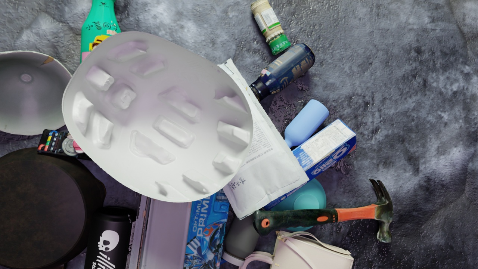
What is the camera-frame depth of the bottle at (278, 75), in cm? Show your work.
Opposite edges: (254, 94), (311, 49)
True span across the line of sight: about 14.3 cm
Span in the image = sqrt((311 - 254)^2 + (94 - 49)^2) = 73 px
Focal length: about 340 px
Distance from the camera = focal length * true span / span in the image = 340 * 14.3 / 73 = 66.6 cm
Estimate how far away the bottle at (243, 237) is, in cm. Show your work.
Opposite edges: (252, 214), (231, 263)
True span across the line of sight: about 10.4 cm
Span in the image = sqrt((252 - 231)^2 + (263 - 214)^2) = 53 px
Distance from the camera = focal length * true span / span in the image = 340 * 10.4 / 53 = 66.7 cm
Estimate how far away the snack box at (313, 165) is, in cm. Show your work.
Opposite edges: (263, 207), (356, 142)
True span across the line of sight: about 22.2 cm
Span in the image = sqrt((356 - 263)^2 + (207 - 142)^2) = 113 px
Distance from the camera = focal length * true span / span in the image = 340 * 22.2 / 113 = 66.8 cm
